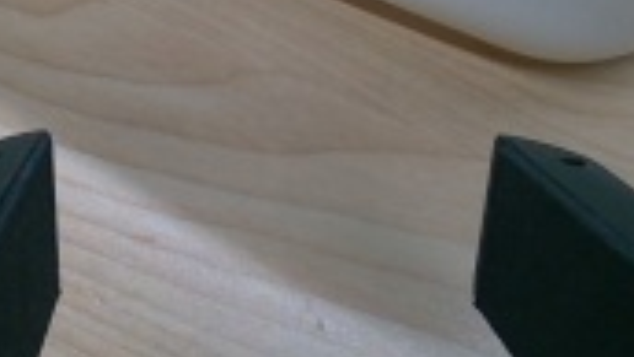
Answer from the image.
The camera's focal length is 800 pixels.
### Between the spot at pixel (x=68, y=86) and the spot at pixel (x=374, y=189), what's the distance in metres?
about 0.080 m

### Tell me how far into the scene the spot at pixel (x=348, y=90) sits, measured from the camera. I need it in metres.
about 0.197 m

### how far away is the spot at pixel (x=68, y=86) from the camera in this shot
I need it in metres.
about 0.196 m

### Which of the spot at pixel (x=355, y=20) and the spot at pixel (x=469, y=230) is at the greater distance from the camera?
the spot at pixel (x=355, y=20)

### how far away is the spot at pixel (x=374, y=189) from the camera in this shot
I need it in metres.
about 0.183 m

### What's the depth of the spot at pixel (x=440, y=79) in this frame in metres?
about 0.199 m

